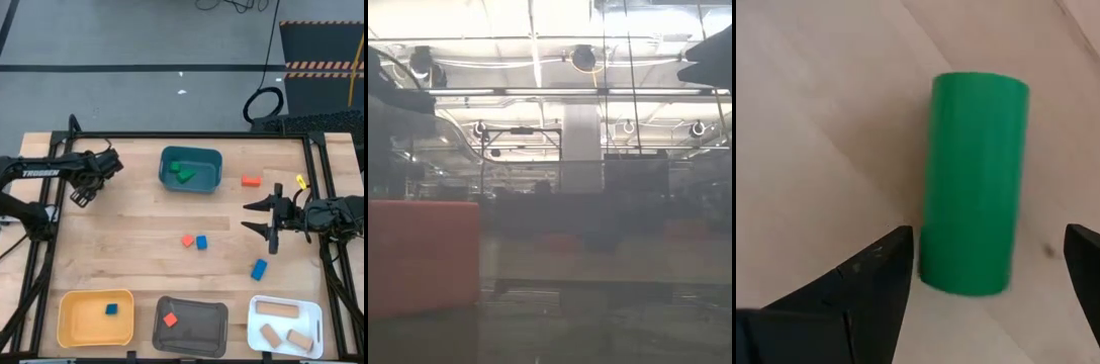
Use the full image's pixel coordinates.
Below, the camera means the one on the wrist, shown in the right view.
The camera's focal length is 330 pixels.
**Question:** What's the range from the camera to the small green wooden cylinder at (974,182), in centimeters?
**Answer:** about 9 centimeters

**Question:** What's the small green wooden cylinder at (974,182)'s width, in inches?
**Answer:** about 1 inch

